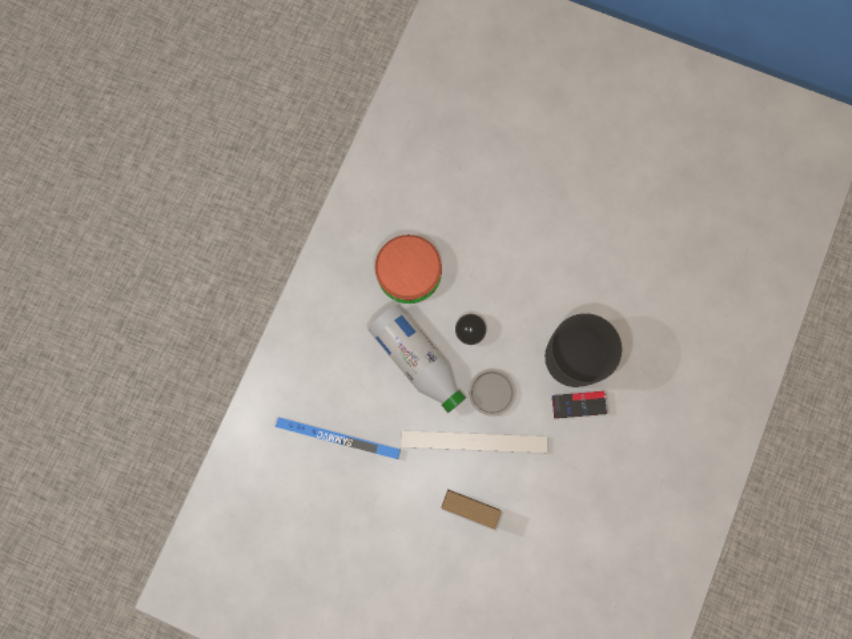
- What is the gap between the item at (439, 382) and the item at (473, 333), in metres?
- Approximately 0.03 metres.
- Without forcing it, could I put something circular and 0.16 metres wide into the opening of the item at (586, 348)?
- No.
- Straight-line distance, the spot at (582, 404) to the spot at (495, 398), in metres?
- Approximately 0.11 metres.
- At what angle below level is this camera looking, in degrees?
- Approximately 80 degrees.
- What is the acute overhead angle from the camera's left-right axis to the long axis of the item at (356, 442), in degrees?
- Approximately 15 degrees.
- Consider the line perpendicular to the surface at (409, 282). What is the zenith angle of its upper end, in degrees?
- Approximately 0 degrees.
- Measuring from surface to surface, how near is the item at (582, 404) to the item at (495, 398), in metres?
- Approximately 0.05 metres.
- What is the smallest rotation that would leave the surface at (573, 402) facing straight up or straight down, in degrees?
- Approximately 0 degrees.
